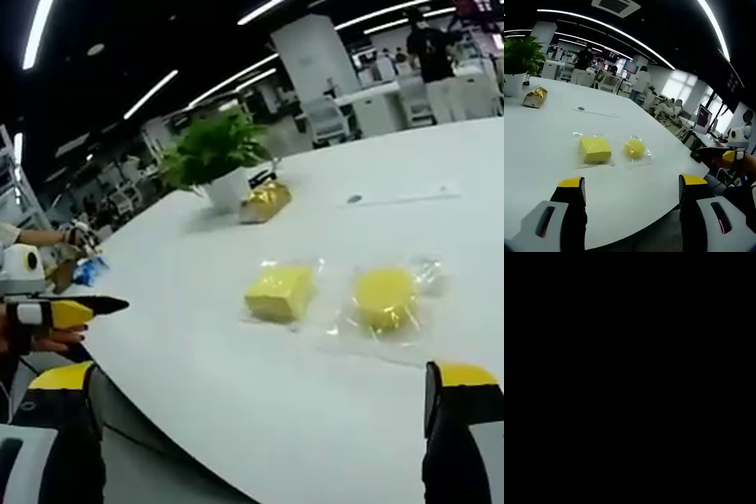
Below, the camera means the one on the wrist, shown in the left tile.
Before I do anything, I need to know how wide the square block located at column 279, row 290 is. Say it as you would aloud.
ten centimetres
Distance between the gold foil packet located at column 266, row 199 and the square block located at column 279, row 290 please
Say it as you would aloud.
forty-one centimetres
